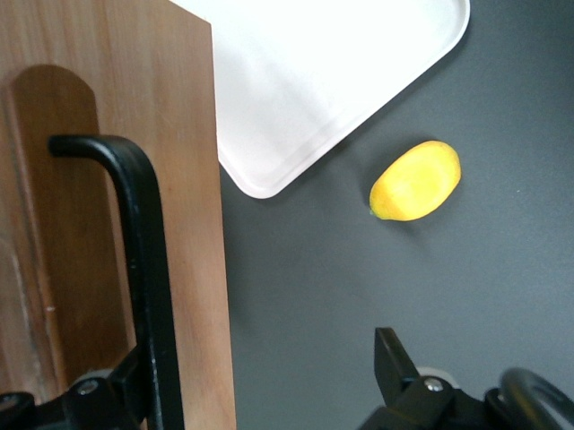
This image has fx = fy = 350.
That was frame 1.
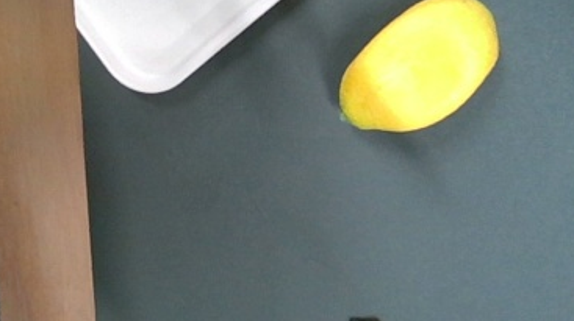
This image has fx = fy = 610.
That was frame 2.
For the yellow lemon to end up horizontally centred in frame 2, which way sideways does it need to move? left
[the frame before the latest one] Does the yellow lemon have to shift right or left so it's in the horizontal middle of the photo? left
